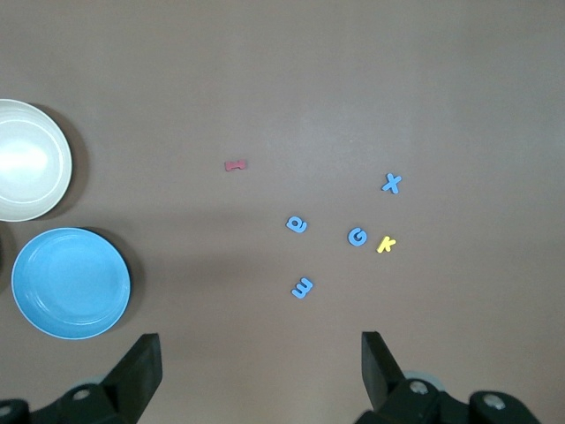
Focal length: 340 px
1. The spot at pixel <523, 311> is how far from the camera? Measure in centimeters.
64.9 cm
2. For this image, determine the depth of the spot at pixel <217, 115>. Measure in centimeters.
58.1 cm
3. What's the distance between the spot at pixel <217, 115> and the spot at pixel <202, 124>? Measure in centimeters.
3.0 cm
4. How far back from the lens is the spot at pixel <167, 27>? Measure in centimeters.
56.0 cm
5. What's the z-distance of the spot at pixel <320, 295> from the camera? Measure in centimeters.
62.7 cm
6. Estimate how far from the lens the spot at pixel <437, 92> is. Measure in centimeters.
59.2 cm
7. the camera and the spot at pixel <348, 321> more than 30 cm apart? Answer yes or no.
Yes
